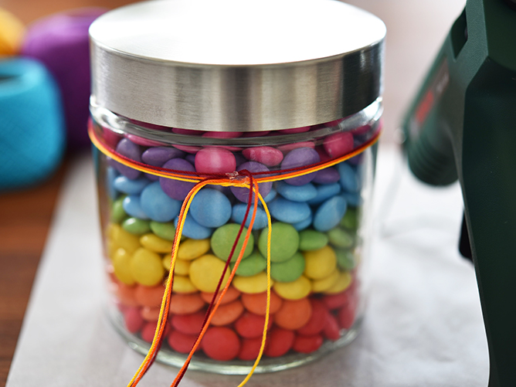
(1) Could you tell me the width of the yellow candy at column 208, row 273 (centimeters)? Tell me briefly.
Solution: Something like 1.4 cm.
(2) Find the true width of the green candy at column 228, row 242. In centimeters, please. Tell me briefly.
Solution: Just about 1.5 cm.
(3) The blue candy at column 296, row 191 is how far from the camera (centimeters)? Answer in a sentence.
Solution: I'd estimate 29.7 cm.
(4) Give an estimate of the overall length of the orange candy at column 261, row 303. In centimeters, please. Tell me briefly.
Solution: Maybe 1.4 cm.
